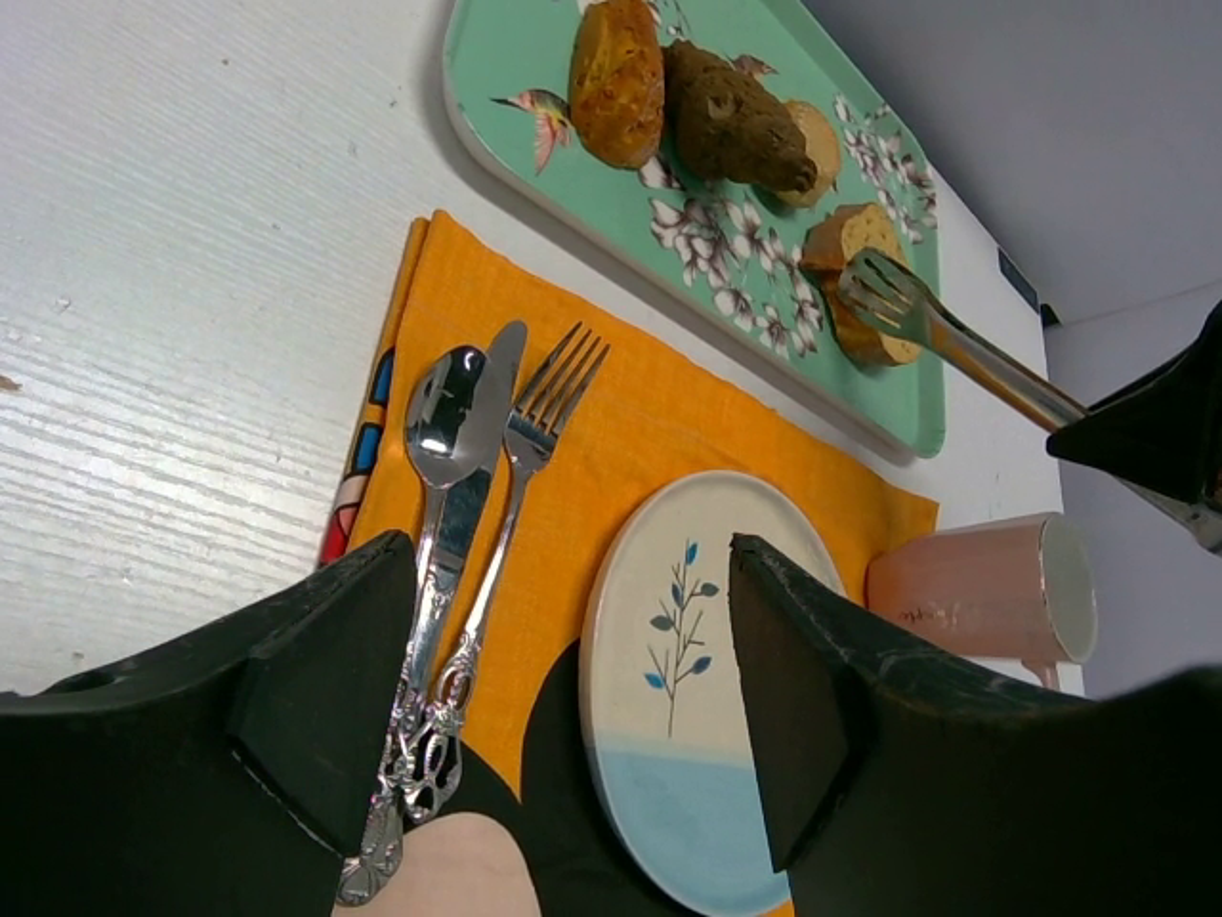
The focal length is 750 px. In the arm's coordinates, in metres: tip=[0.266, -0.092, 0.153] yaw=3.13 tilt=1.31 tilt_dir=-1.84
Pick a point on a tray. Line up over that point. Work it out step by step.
Tray: at (718, 243)
Spot straight below the gripper: (298, 613)
Error right in the picture ≈ 0.213 m
Error up in the picture ≈ 0.235 m
Picture right, in the arm's axes = (cos(yaw), sin(yaw)) = (cos(3.13), sin(3.13)) = (-1.000, 0.012)
Picture up, in the arm's axes = (-sin(yaw), cos(yaw)) = (-0.012, -1.000)
Move = error right × picture right + error up × picture up = 0.213 × (-1.000, 0.012) + 0.235 × (-0.012, -1.000) = (-0.216, -0.232) m
Target = tip + move = (0.266, -0.092) + (-0.216, -0.232) = (0.050, -0.324) m
Distance to move = √((-0.216)² + (-0.232)²) = 0.317 m
Lined up to begin with (within 0.02 m)? 0.317 ≥ 0.02, so no
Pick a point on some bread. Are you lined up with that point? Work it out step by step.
Bread: at (617, 90)
Spot straight below the gripper: (298, 613)
Error right in the picture ≈ 0.107 m
Error up in the picture ≈ 0.261 m
Picture right, in the arm's axes = (cos(yaw), sin(yaw)) = (cos(3.13), sin(3.13)) = (-1.000, 0.012)
Picture up, in the arm's axes = (-sin(yaw), cos(yaw)) = (-0.012, -1.000)
Move = error right × picture right + error up × picture up = 0.107 × (-1.000, 0.012) + 0.261 × (-0.012, -1.000) = (-0.110, -0.260) m
Target = tip + move = (0.266, -0.092) + (-0.110, -0.260) = (0.156, -0.352) m
Distance to move = √((-0.110)² + (-0.260)²) = 0.282 m
Lined up (within 0.02 m)? 0.282 ≥ 0.02, so no
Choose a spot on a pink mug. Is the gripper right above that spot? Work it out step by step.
Pink mug: at (999, 591)
Spot straight below the gripper: (298, 613)
Error right in the picture ≈ 0.340 m
Error up in the picture ≈ 0.034 m
Picture right, in the arm's axes = (cos(yaw), sin(yaw)) = (cos(3.13), sin(3.13)) = (-1.000, 0.012)
Picture up, in the arm's axes = (-sin(yaw), cos(yaw)) = (-0.012, -1.000)
Move = error right × picture right + error up × picture up = 0.340 × (-1.000, 0.012) + 0.034 × (-0.012, -1.000) = (-0.340, -0.030) m
Target = tip + move = (0.266, -0.092) + (-0.340, -0.030) = (-0.074, -0.122) m
Distance to move = √((-0.340)² + (-0.030)²) = 0.341 m
Lined up (within 0.02 m)? 0.341 ≥ 0.02, so no
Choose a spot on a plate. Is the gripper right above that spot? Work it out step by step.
Plate: at (663, 721)
Spot straight below the gripper: (298, 613)
Error right in the picture ≈ 0.163 m
Error up in the picture ≈ -0.033 m
Picture right, in the arm's axes = (cos(yaw), sin(yaw)) = (cos(3.13), sin(3.13)) = (-1.000, 0.012)
Picture up, in the arm's axes = (-sin(yaw), cos(yaw)) = (-0.012, -1.000)
Move = error right × picture right + error up × picture up = 0.163 × (-1.000, 0.012) + (-0.033) × (-0.012, -1.000) = (-0.163, 0.035) m
Target = tip + move = (0.266, -0.092) + (-0.163, 0.035) = (0.103, -0.057) m
Distance to move = √((-0.163)² + 0.035²) = 0.167 m
Lined up (within 0.02 m)? 0.167 ≥ 0.02, so no
